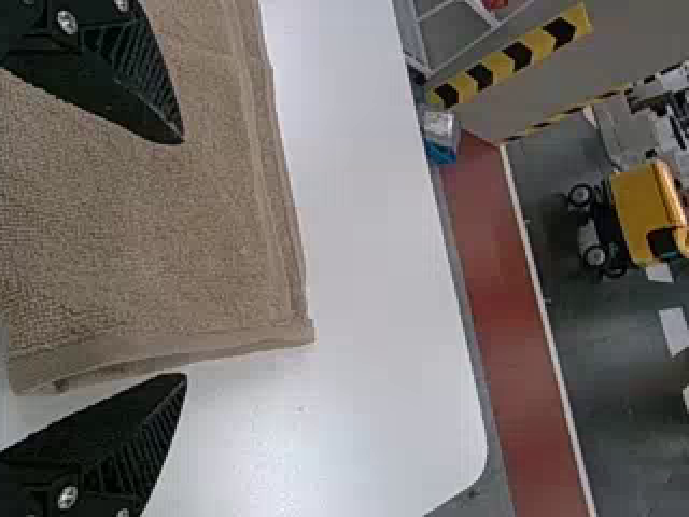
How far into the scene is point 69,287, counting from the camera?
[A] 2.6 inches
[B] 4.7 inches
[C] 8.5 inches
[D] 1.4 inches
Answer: [C]
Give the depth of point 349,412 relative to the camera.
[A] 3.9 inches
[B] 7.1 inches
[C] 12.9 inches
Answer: [C]
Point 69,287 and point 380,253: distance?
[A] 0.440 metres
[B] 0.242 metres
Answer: [B]
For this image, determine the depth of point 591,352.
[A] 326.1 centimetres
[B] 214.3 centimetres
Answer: [A]
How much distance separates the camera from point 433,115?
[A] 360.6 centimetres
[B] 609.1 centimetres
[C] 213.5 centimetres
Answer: [C]
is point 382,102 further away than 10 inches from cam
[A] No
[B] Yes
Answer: [B]
